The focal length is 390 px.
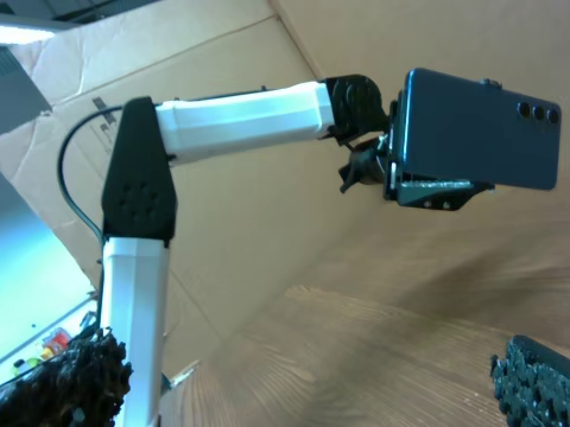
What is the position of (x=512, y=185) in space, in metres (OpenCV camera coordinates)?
(0.185, -0.023, 0.297)

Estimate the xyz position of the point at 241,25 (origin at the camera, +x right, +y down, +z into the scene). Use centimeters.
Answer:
(-11.1, -49.3, 101.7)

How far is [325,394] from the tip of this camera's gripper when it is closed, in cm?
46.9

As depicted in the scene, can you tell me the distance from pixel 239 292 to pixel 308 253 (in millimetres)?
220

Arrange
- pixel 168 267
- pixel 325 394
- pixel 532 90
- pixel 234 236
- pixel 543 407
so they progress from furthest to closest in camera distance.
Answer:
pixel 234 236, pixel 532 90, pixel 325 394, pixel 168 267, pixel 543 407

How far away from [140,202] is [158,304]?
0.318 feet

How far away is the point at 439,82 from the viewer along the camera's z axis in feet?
0.894

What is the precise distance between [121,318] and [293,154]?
794 mm

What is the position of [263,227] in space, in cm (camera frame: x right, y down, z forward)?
(-5.6, 3.7, 104.5)

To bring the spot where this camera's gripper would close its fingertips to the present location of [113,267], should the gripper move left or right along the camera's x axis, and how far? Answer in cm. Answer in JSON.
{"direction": "left", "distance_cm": 16.1}

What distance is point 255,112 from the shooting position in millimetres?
398

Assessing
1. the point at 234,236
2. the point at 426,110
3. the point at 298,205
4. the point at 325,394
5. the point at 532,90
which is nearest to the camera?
the point at 426,110

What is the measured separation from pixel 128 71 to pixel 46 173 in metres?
0.287

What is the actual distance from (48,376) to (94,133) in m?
0.906

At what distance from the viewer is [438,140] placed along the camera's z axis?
0.904 ft

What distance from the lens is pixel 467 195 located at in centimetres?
31.2

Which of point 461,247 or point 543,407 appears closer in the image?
point 543,407

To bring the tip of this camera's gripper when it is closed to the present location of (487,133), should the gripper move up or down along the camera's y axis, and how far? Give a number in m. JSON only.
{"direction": "up", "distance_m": 0.097}

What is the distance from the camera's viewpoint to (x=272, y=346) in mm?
752

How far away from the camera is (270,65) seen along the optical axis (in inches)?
41.00

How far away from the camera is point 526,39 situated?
0.559 meters

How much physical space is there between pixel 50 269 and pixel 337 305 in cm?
314.9

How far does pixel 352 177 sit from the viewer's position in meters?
0.451

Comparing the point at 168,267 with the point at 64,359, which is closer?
the point at 64,359

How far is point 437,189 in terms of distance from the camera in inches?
12.49

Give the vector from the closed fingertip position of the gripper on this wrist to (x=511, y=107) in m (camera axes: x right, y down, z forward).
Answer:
(0.173, -0.119, 0.197)
